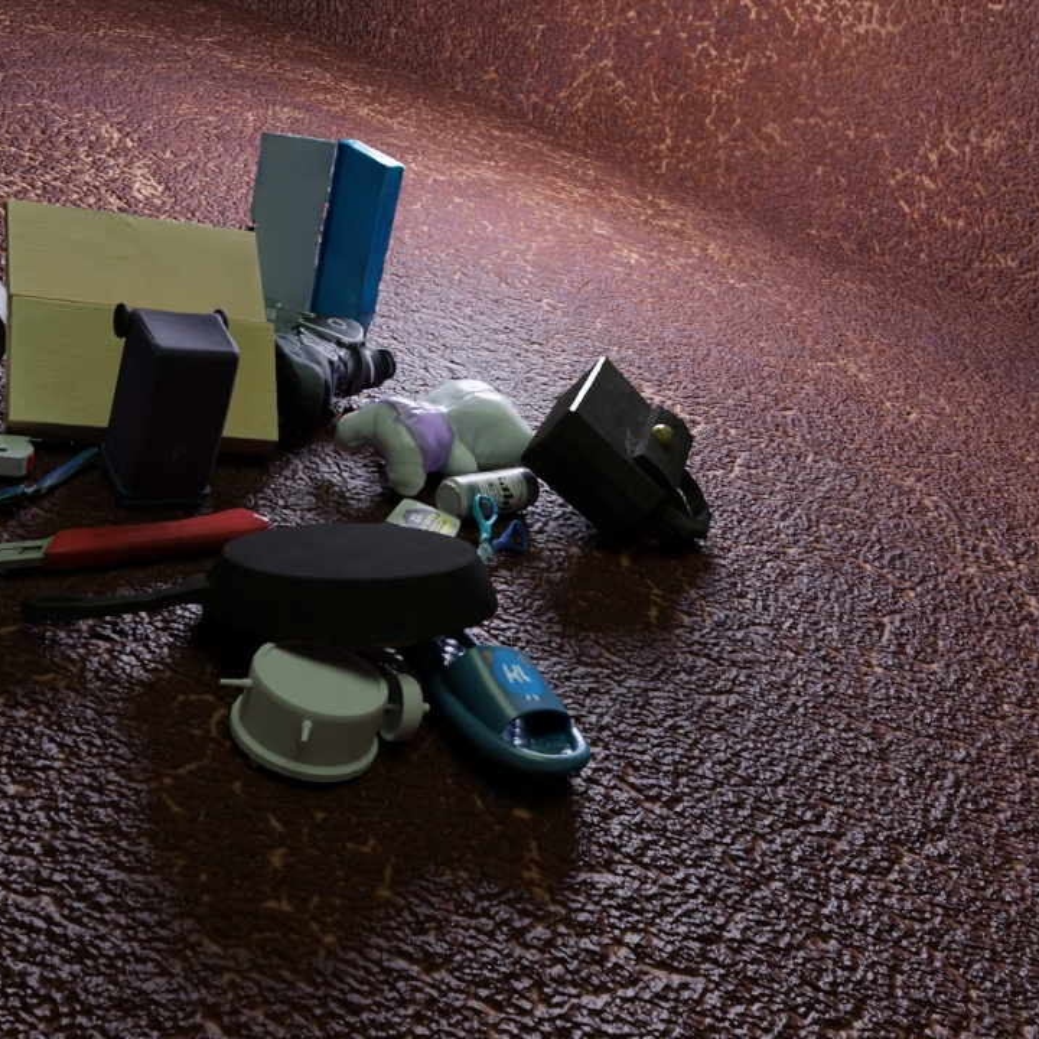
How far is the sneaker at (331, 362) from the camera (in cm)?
138.4
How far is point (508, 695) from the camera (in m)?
0.966
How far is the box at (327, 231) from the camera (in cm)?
150.4
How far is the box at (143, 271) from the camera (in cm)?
126.8
